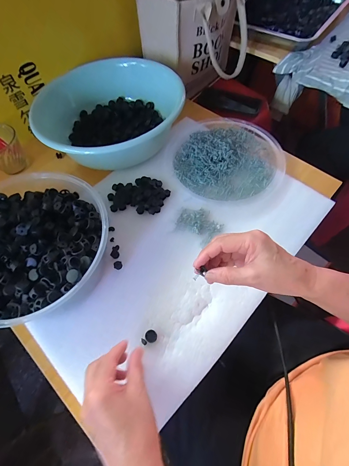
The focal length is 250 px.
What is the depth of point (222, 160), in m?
0.52
